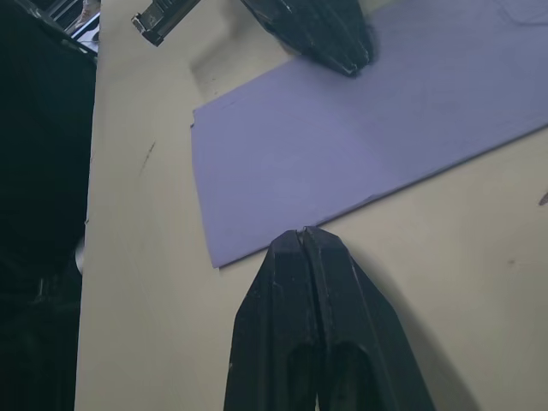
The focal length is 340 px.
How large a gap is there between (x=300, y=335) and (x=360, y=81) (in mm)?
95

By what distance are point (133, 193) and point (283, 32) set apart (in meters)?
0.095

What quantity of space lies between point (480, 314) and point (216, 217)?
0.277 feet

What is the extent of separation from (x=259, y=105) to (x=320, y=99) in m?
0.027

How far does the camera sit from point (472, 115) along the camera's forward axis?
0.097m

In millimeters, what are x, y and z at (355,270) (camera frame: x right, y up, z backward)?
(18, -15, -73)

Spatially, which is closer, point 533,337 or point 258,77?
point 533,337

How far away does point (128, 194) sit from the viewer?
153mm

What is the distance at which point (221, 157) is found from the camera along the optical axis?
0.134m

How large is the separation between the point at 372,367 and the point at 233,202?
7.7 centimetres

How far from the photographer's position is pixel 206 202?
4.96 inches

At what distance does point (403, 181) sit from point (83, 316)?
12.8 centimetres

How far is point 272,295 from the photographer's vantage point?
66mm

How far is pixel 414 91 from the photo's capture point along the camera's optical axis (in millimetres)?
109

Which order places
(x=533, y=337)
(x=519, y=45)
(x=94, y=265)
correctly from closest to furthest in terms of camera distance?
1. (x=533, y=337)
2. (x=519, y=45)
3. (x=94, y=265)

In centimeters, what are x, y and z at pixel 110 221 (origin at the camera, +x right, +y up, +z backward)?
(-7.4, -0.8, -15.0)

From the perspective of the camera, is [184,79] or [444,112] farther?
[184,79]

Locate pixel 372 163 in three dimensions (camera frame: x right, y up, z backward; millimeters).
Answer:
(31, 13, -104)

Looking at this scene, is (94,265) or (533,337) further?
(94,265)

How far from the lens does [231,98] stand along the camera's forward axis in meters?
0.150

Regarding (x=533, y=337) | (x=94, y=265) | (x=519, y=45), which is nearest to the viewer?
(x=533, y=337)

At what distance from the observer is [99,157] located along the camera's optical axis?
0.179 metres

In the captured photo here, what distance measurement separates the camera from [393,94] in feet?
0.366
